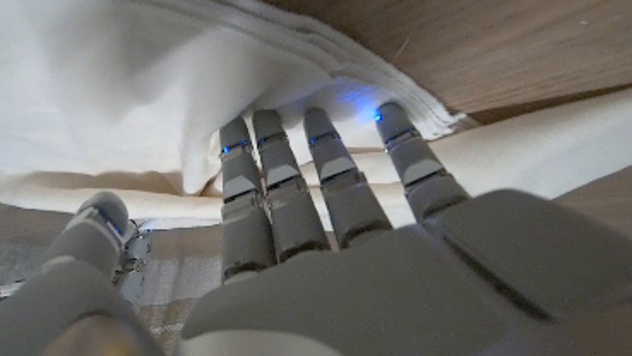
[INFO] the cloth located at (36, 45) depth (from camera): 12.1 centimeters
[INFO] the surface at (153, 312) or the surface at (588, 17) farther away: The surface at (153, 312)
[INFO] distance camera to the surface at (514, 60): 16.6 centimeters
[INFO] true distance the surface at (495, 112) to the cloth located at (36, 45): 20.0 centimeters
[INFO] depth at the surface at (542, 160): 20.3 centimeters
